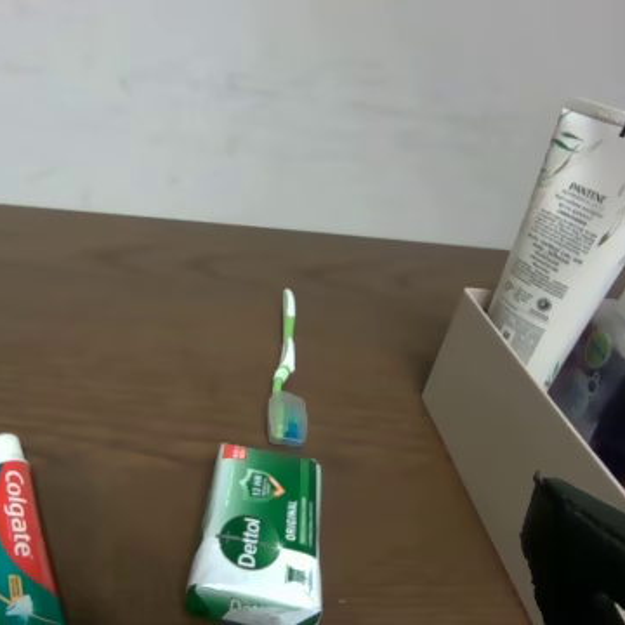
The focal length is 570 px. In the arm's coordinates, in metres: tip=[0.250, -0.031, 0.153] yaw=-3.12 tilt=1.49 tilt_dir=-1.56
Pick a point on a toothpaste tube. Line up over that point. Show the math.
Toothpaste tube: at (19, 511)
Spot straight below the gripper: below the picture
Gap right in the picture ≈ -0.081 m
Gap up in the picture ≈ 0.110 m
Picture right, in the arm's axes = (cos(yaw), sin(yaw)) = (cos(-3.12), sin(-3.12)) = (-1.000, -0.022)
Picture up, in the arm's axes = (-sin(yaw), cos(yaw)) = (0.022, -1.000)
Move = gap right × picture right + gap up × picture up = -0.081 × (-1.000, -0.022) + 0.110 × (0.022, -1.000) = (0.083, -0.108) m
New position = tip + move = (0.250, -0.031) + (0.083, -0.108) = (0.333, -0.139) m
Length of the move = √(0.083² + (-0.108)²) = 0.136 m
Already lined up (within 0.02 m)? 0.136 ≥ 0.02, so no
